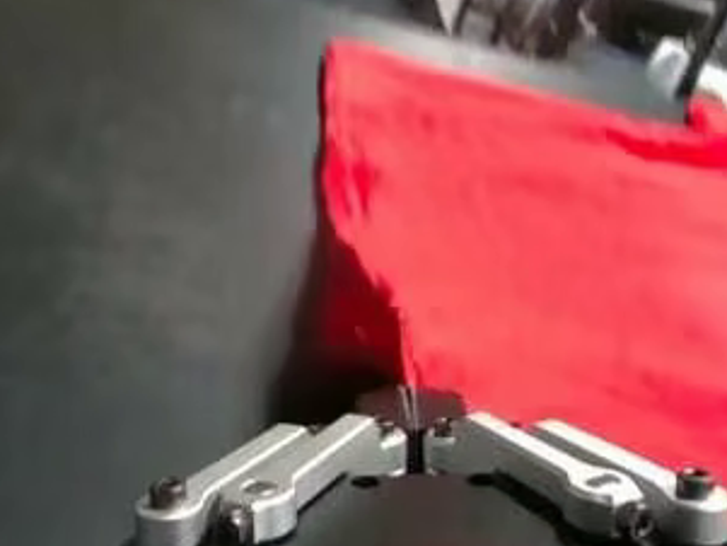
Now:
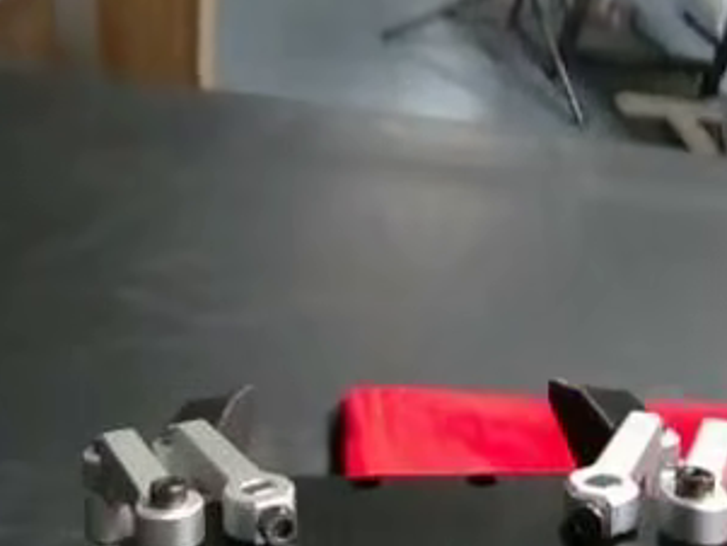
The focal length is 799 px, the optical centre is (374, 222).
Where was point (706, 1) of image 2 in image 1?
[656, 86]
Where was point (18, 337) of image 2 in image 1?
[112, 46]
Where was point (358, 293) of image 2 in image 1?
[307, 70]
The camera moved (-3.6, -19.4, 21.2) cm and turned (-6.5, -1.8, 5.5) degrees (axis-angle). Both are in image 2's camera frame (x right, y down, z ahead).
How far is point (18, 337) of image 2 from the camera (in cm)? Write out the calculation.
In image 1: (112, 46)
Lens distortion: small
With the camera's turn undone = (112, 46) rotated by (6.5, 1.8, -5.5) degrees = (112, -24)
Shift in y = -24 - 337 = -361 px
Pixels from centre = -24 - 222 = -246 px
Depth = (focal length × move down - pixels from centre × move ahead) / shift = (799 × (-19.4) - (-246) × 21.2) / (-361) = (-15500.6 - (-5215.2)) / (-361) = -10285.4 / (-361) = 28.5 cm
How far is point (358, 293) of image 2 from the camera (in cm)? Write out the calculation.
In image 1: (307, 70)
Lens distortion: small
With the camera's turn undone = (307, 70) rotated by (6.5, 1.8, -5.5) degrees = (312, -20)
Shift in y = -20 - 293 = -313 px
Pixels from centre = -20 - 222 = -242 px
Depth = (focal length × move down - pixels from centre × move ahead) / shift = (799 × (-19.4) - (-242) × 21.2) / (-313) = (-15500.6 - (-5130.4)) / (-313) = -10370.2 / (-313) = 33.1 cm
